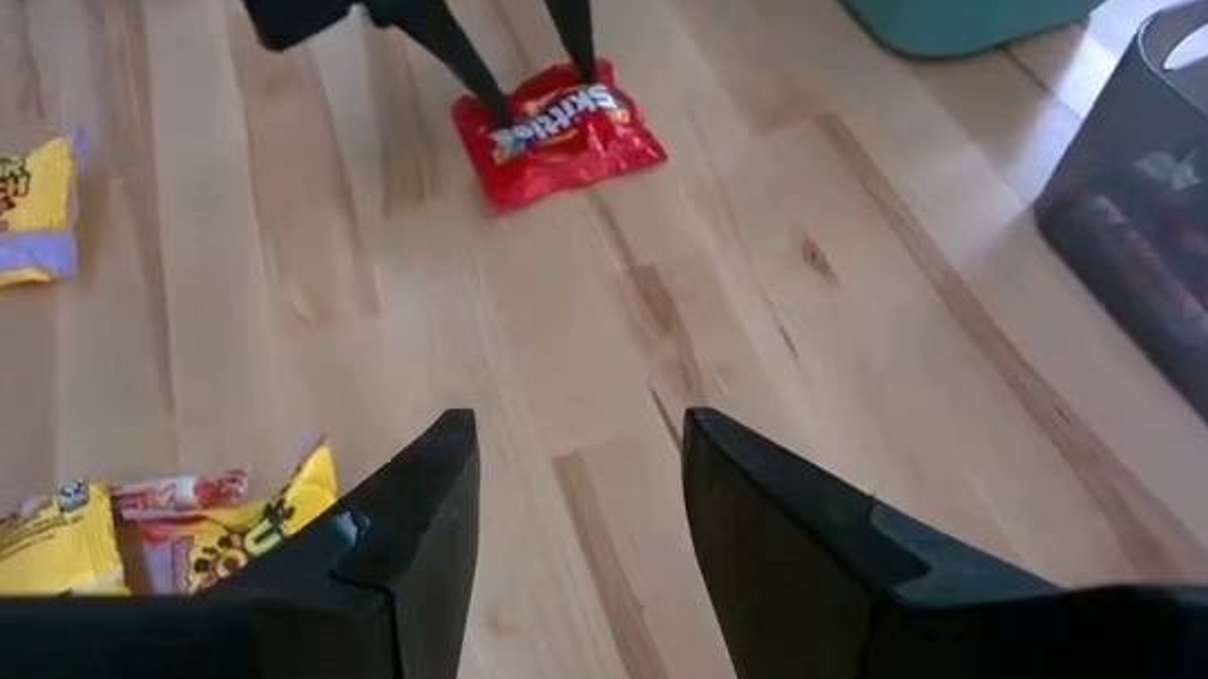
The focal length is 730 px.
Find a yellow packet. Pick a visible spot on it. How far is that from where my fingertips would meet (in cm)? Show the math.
Where the fingertips would meet: pixel (599, 450), depth ≈ 10.9 cm
Yellow packet: pixel (204, 543), depth ≈ 23.0 cm
Forward = object depth - fingertip depth = 23.0 - 10.9 = 12.1 cm
Right of the fingertips ≈ -11.3 cm
Down from the fingertips ≈ 5.1 cm
Distance = √(forward² + right² + down²) = √(12.1² + (-11.3)² + 5.1²) = 17.3 cm
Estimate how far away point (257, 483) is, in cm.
26.3
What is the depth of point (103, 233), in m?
0.326
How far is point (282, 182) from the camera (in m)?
0.333
